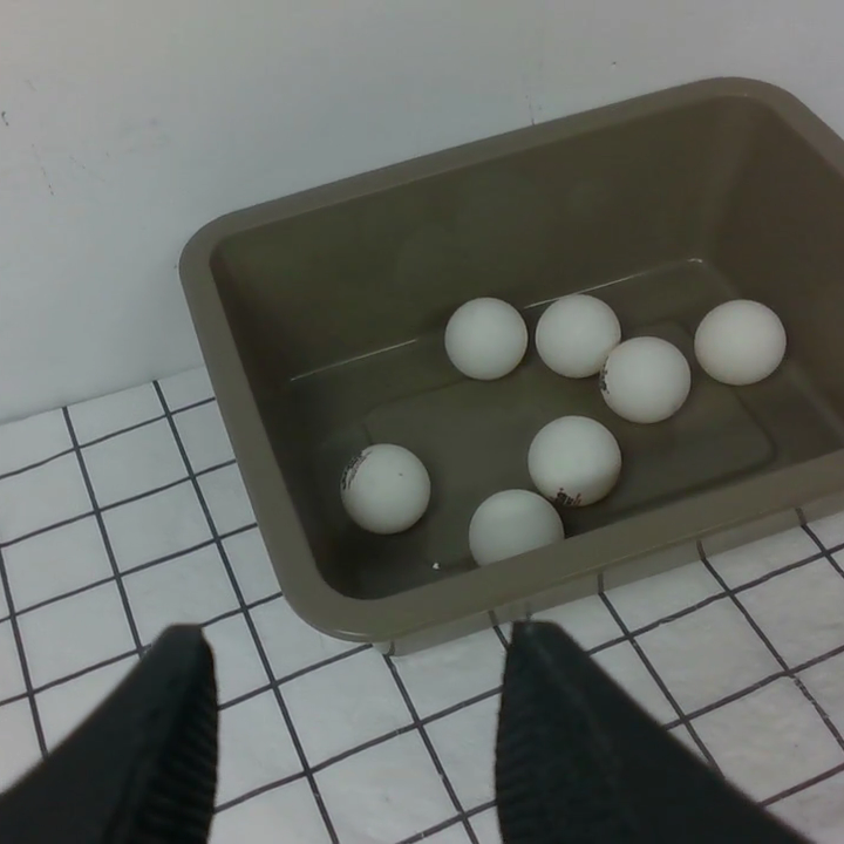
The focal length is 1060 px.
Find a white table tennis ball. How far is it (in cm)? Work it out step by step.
Position in the image: (737, 338)
Endpoints: (740, 299), (740, 385)
Apparent span = 385 - 299 = 86 px
True span ≈ 4.0 cm
Depth = focal length * true span / apparent span = 1060 * 4.0 / 86 = 49.3 cm
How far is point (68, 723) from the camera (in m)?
0.440
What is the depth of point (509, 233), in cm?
52.3
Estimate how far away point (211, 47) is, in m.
0.425
